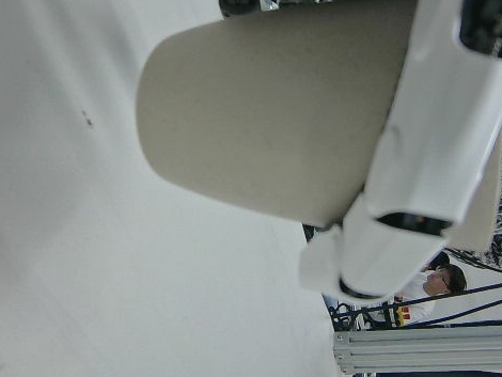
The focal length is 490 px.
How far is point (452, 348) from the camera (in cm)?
74.1
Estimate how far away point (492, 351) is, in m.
0.717
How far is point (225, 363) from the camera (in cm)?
37.3
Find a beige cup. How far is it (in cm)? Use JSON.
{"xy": [275, 124], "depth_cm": 12.2}
